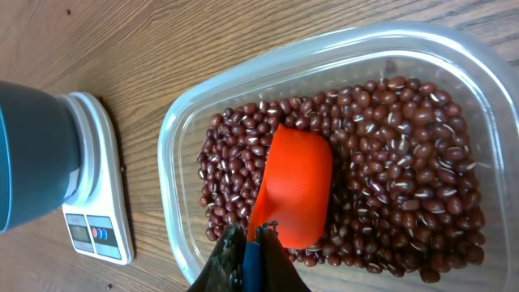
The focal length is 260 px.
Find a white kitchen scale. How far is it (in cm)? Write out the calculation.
Position in the image: (94, 210)
Opposite edges: (76, 93), (102, 258)
Apparent size = sqrt((102 - 76)^2 + (258 - 93)^2) = 167 px
True size: about 21.5 cm
Distance = focal length * true size / apparent size = 260 * 21.5 / 167 = 33.5 cm
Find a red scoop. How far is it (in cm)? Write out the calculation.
Position in the image: (294, 191)
Opposite edges: (261, 182), (327, 199)
Apparent size = sqrt((327 - 261)^2 + (199 - 182)^2) = 68 px
True size: about 3.2 cm
Distance = focal length * true size / apparent size = 260 * 3.2 / 68 = 12.2 cm
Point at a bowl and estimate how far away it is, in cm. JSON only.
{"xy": [325, 63], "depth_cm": 10.2}
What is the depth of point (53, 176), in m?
0.268
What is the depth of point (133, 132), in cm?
30.4
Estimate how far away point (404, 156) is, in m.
0.113
